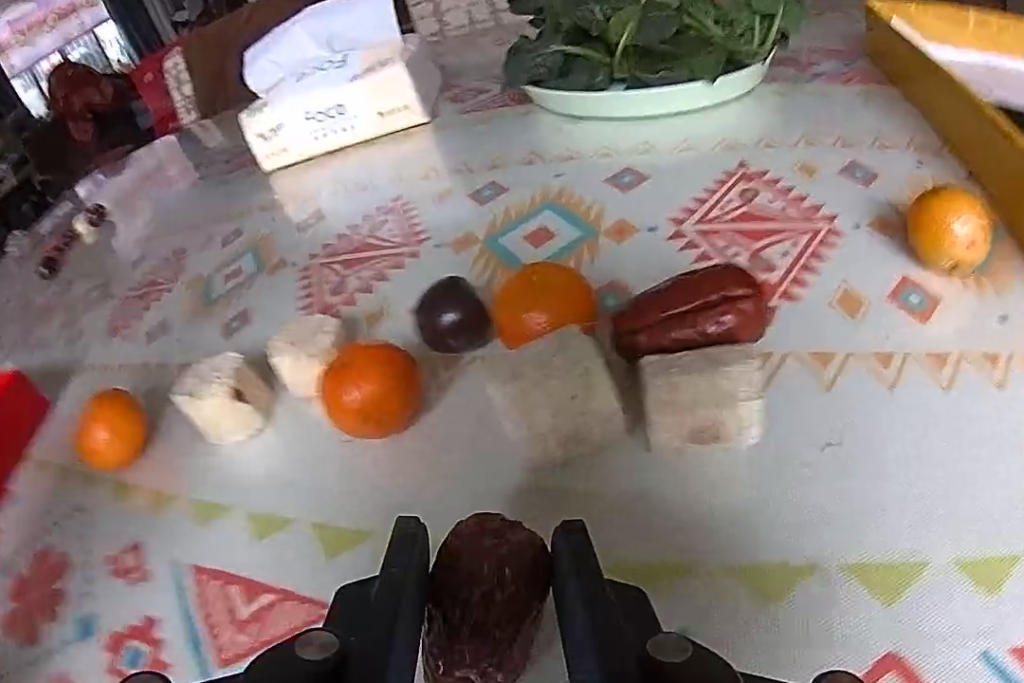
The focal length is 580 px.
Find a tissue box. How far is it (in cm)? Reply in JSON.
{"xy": [340, 107], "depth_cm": 37.3}
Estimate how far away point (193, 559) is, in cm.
18.1
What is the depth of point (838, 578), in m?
0.12
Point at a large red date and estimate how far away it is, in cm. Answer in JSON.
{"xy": [689, 310], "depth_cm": 15.6}
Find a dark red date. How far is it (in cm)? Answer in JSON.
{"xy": [486, 605], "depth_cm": 10.6}
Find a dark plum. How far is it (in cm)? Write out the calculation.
Pixel: (453, 315)
Opposite edges: (433, 283), (468, 353)
Size in pixels = √((468 - 433)² + (353 - 283)²) = 78 px
Physical size ≈ 2.7 cm
Depth = focal length × physical size / size in pixels = 580 × 2.7 / 78 = 20.1 cm
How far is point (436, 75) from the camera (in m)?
0.42
